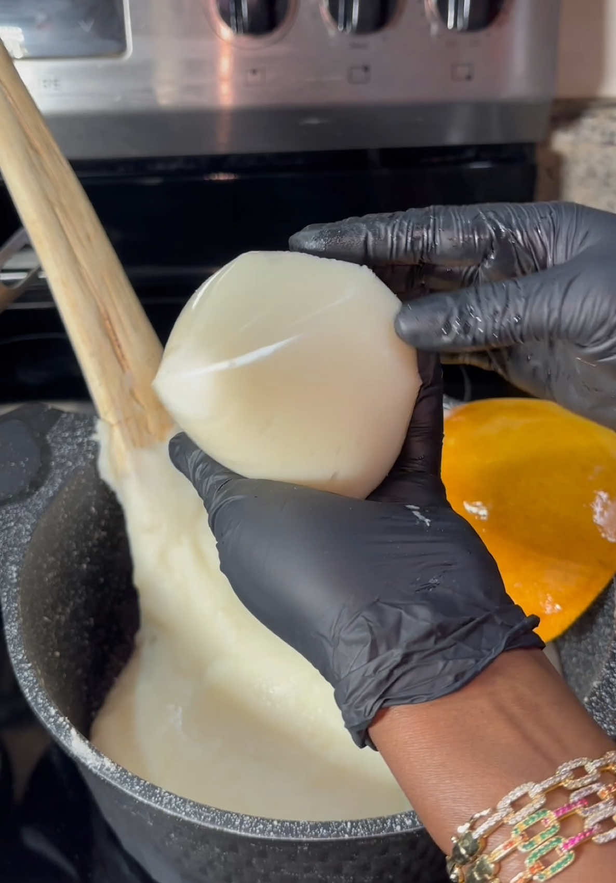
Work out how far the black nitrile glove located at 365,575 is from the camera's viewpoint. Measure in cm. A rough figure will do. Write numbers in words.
forty-five centimetres

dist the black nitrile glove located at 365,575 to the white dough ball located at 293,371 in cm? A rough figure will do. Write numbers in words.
nine centimetres

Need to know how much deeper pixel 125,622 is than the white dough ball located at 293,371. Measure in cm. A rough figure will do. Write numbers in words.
twenty centimetres

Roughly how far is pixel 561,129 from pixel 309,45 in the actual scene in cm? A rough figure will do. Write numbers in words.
sixteen centimetres

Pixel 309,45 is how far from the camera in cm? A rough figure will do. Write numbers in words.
sixty centimetres

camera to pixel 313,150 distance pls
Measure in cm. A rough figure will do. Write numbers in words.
sixty-four centimetres

